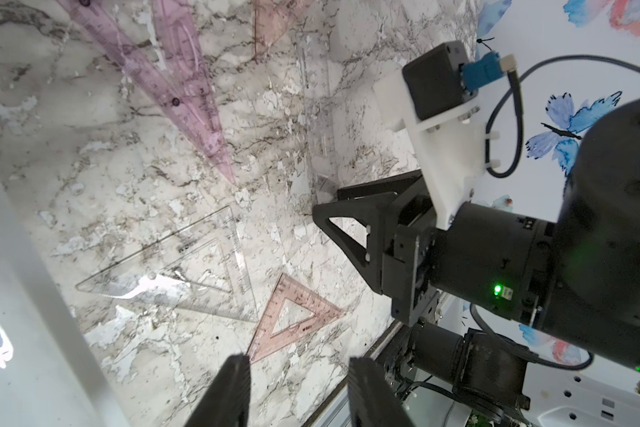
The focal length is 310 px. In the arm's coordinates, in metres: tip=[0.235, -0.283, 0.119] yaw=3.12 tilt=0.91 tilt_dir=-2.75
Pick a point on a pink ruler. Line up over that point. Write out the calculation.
Pink ruler: pixel (274, 15)
Spot straight below the gripper: (148, 279)
Error right in the picture ≈ 0.089 m
Error up in the picture ≈ 0.146 m
Picture right, in the arm's axes = (cos(yaw), sin(yaw)) = (cos(3.12), sin(3.12)) = (-1.000, 0.022)
Picture up, in the arm's axes = (-sin(yaw), cos(yaw)) = (-0.022, -1.000)
Move = error right × picture right + error up × picture up = 0.089 × (-1.000, 0.022) + 0.146 × (-0.022, -1.000) = (-0.092, -0.144) m
New position = tip + move = (0.235, -0.283) + (-0.092, -0.144) = (0.143, -0.427) m
Distance to move = √((-0.092)² + (-0.144)²) = 0.171 m
Lined up before moving (within 0.02 m)? 0.171 ≥ 0.02, so no
